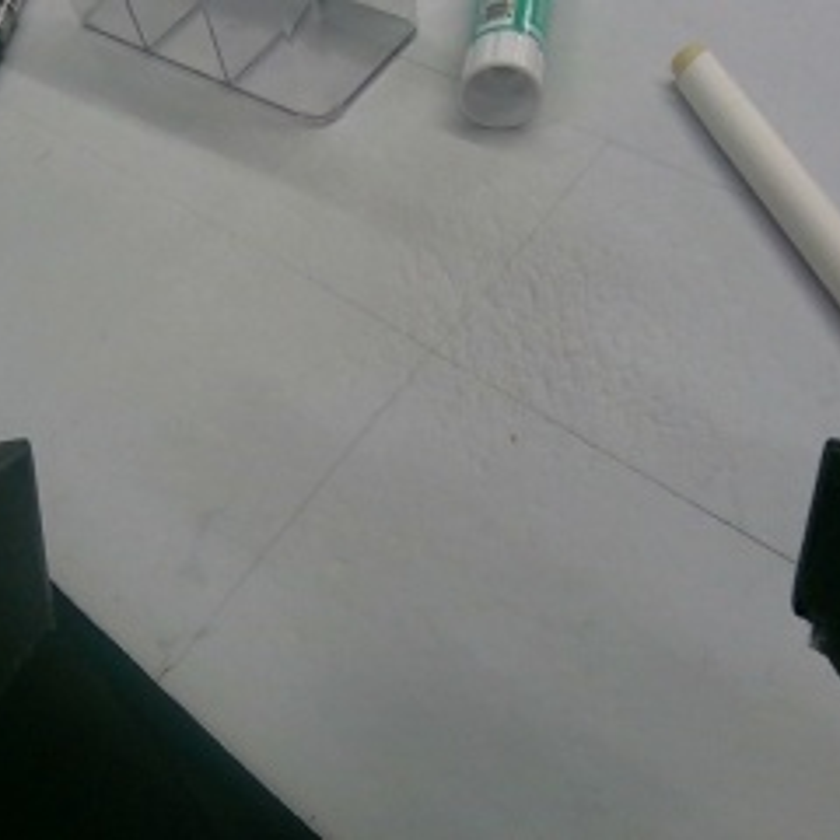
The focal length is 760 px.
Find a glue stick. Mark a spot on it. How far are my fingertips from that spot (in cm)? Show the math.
Where the fingertips would meet: at (408, 463), depth ≈ 11.2 cm
Glue stick: at (502, 61), depth ≈ 22.1 cm
Ahead = object depth − fingertip depth = 22.1 − 11.2 = 10.9 cm
Right of the fingertips ≈ 3.6 cm
Down from the fingertips ≈ -11.1 cm
Straight-line distance = √(ahead² + right² + down²) = √(10.9² + 3.6² + (-11.1)²) = 16.0 cm
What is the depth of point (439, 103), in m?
0.251
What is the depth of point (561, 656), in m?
0.169
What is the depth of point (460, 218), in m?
0.228
